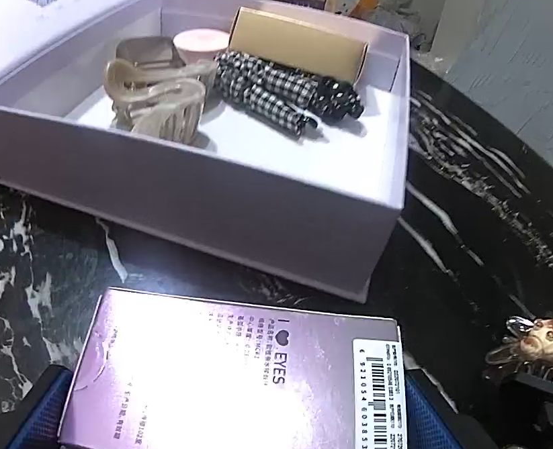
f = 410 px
Length of the straight line joining the purple card box seen at (233, 390) and the surface at (150, 174)? Roughly is fine. -> About 11 cm.
Camera distance of the surface at (48, 181)? Roughly is fine. -> Roughly 20 cm.
Report the depth value at the purple card box seen at (233, 390). Roughly is fine. -> Maybe 10 cm.
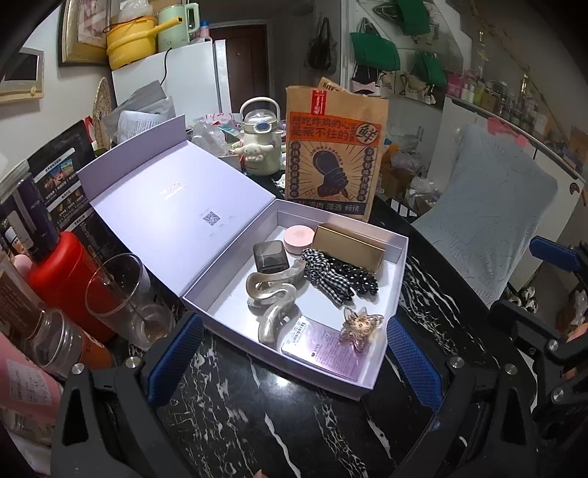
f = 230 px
Length of the straight line joining the cream kettle-shaped bottle seen at (259, 147) and the surface at (299, 349)? Roughly is fine. -> About 42 cm.
Camera distance of the pink round compact seen at (298, 235)? Roughly is fine. -> Roughly 35 cm.
Report the depth value at the cream kettle-shaped bottle seen at (259, 147). Roughly is fine. -> Maybe 47 cm.
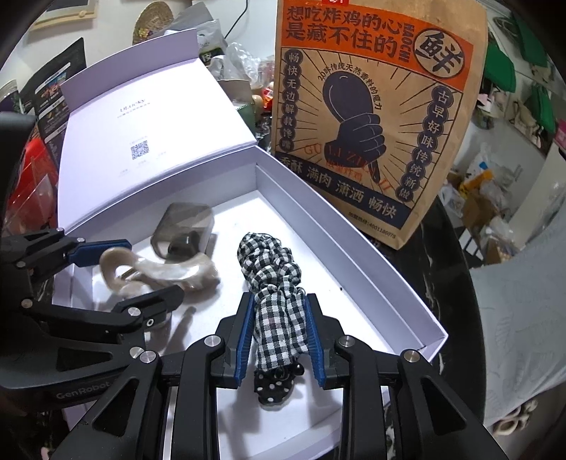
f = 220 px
Length of the straight line joining the bundled checked fabric scrunchies seen at (272, 283) and the surface at (239, 193)? Roughly is fine. -> About 13 cm.
Camera distance of the bundled checked fabric scrunchies seen at (272, 283)? Roughly is fine. -> Roughly 12 cm.
Report the depth value at the surface at (118, 183). Roughly is fine. -> Maybe 16 cm.
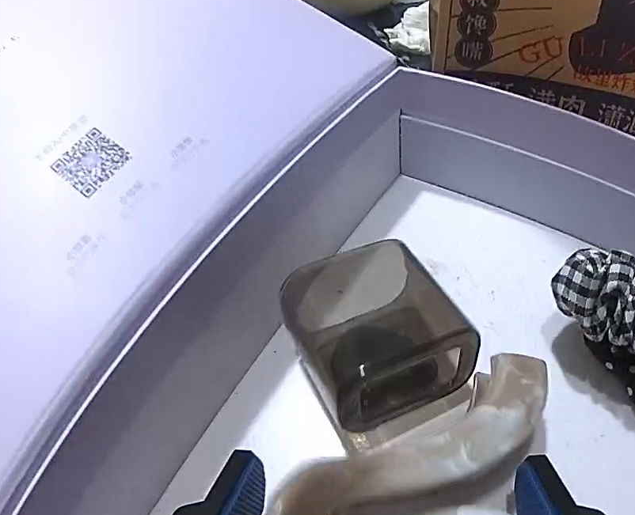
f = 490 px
Length of the straight line joining the surface at (96, 483) and the surface at (454, 463)? Roughly is fine. -> About 9 cm.
Camera distance of the surface at (96, 483)? Roughly is fine. -> Roughly 11 cm.
Report the depth value at the surface at (524, 3). Roughly is fine. -> Maybe 16 cm.
